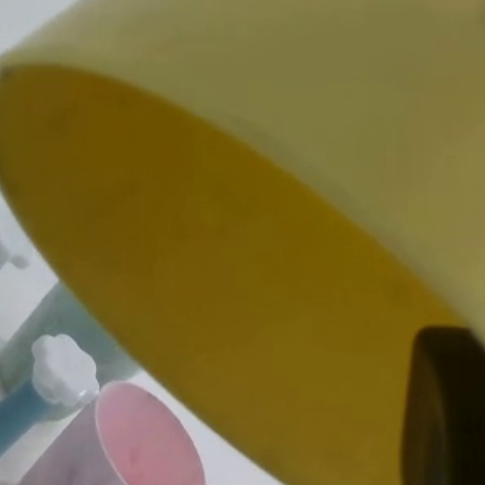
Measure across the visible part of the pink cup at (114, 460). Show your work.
Real size ≈ 8.7 cm
Edges: (38, 460), (199, 460)
Apparent size = 199 - 38 = 161 px
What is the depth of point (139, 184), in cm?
15.7
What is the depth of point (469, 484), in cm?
7.9
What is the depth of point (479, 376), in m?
0.098
